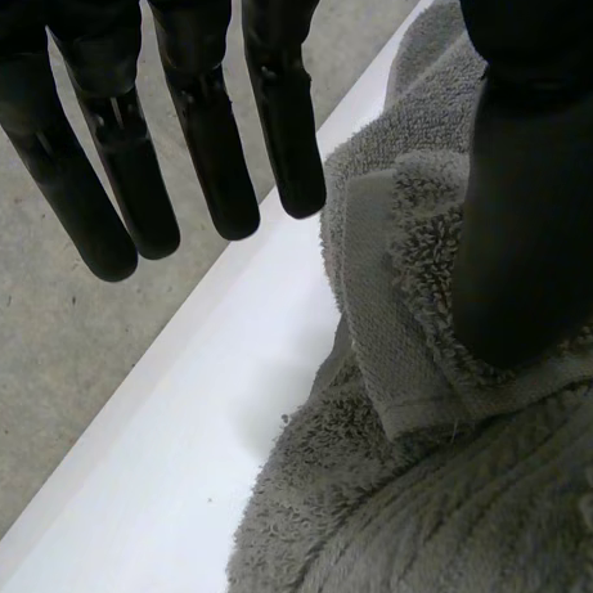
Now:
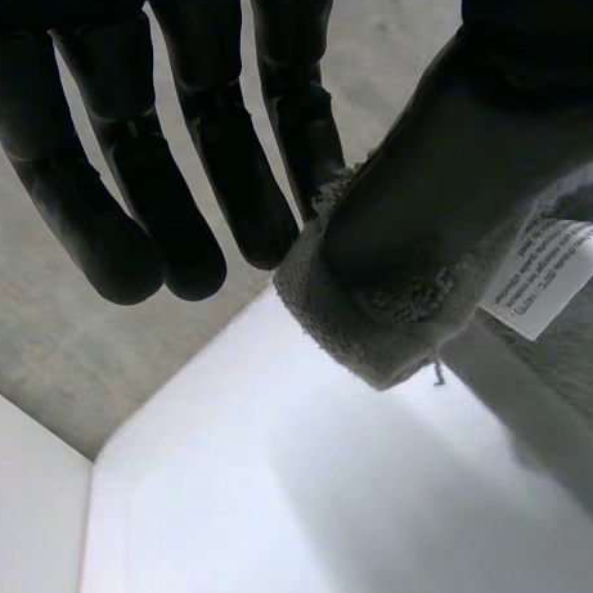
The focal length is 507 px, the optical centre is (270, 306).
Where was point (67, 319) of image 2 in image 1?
out of view
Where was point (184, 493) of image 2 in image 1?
out of view
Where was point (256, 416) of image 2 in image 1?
[86, 520]
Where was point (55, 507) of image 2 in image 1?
out of view
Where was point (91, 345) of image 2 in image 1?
out of view
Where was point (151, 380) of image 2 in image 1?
[6, 506]
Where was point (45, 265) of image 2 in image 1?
out of view
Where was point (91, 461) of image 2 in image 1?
out of view
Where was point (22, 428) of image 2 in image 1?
out of view
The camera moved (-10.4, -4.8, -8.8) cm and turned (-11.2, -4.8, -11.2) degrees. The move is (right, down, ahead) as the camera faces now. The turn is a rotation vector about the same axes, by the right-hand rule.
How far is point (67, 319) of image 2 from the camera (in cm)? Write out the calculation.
Same point in image 1: out of view, so can't triangulate
Depth by eye ≈ 63.1 cm
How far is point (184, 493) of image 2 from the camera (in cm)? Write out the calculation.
Same point in image 1: out of view, so can't triangulate
Depth by eye ≈ 45.3 cm
